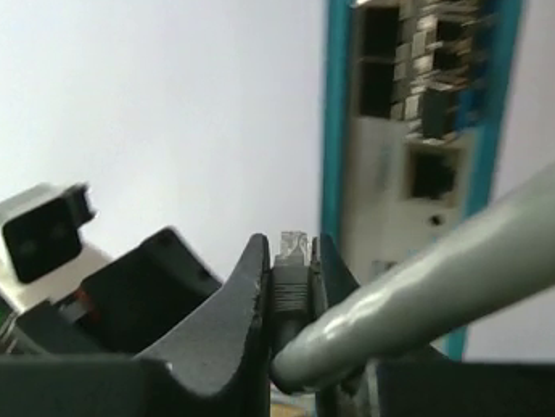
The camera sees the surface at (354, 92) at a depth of 15 cm.
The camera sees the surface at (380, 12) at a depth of 13 cm.
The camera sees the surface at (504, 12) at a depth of 13 cm.
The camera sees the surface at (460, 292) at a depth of 6 cm.
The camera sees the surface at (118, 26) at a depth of 66 cm.
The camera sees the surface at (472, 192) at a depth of 15 cm.
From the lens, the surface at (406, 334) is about 7 cm away.
